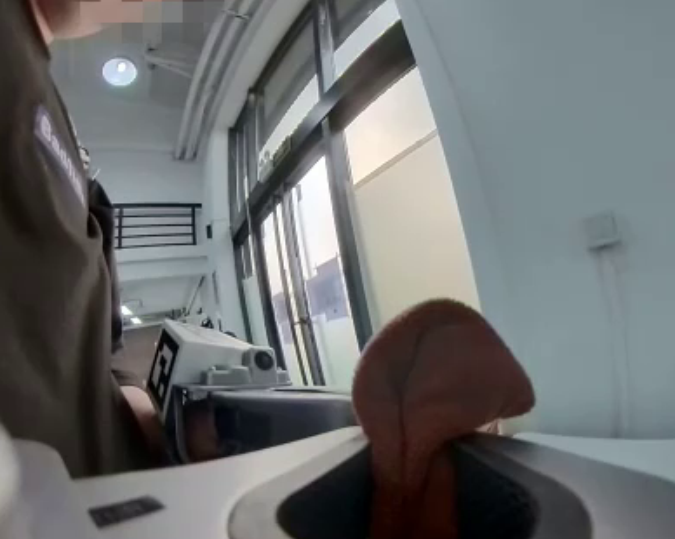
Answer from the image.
Compute the depth of the point at [526, 425] in camera coordinates. Reply in plain English. I'd estimate 0.54 meters.
Judging from the image, how far is the point at [526, 425] from the point at [529, 185]? Reply in plain English. Roughly 0.69 meters.
the point at [258, 195] vs the point at [317, 209], which is further away
Reply in plain English. The point at [258, 195], I'd say.
Looking at this photo, is the point at [595, 134] farther from the camera than the point at [251, 284]? Answer yes or no. No
